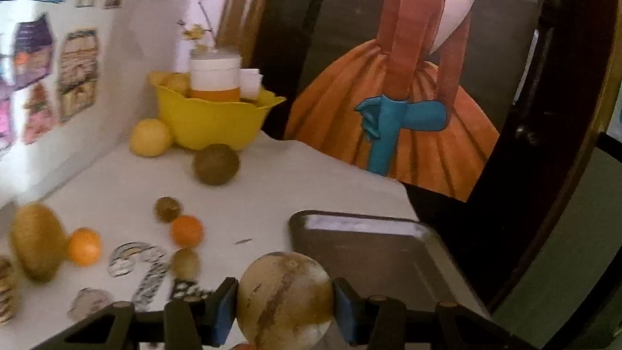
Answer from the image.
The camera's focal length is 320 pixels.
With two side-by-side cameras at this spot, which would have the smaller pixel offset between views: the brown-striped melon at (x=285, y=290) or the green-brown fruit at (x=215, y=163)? The green-brown fruit.
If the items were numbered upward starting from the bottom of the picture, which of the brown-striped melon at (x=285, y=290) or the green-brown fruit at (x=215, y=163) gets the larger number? The green-brown fruit.
